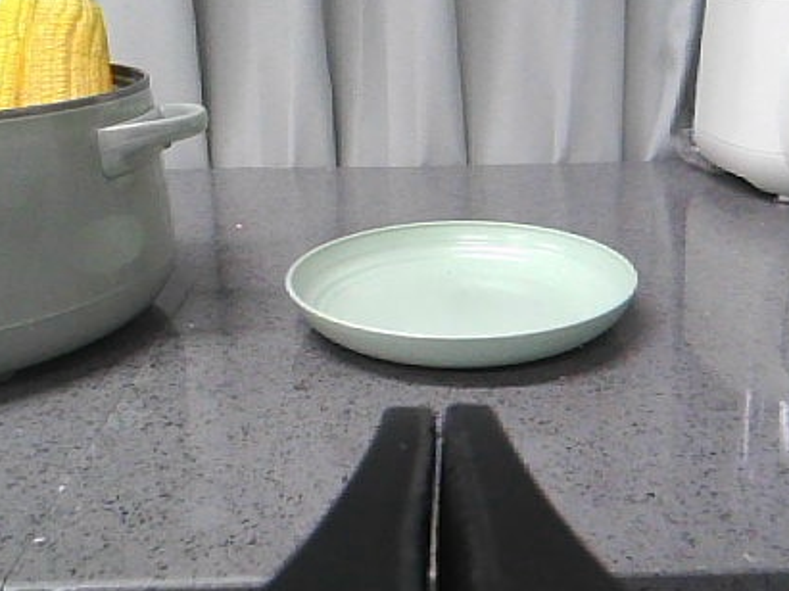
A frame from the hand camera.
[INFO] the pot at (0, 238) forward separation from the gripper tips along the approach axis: 30.5 cm
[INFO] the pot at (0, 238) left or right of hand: left
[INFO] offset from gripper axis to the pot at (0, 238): left by 19.5 cm; down by 8.4 cm
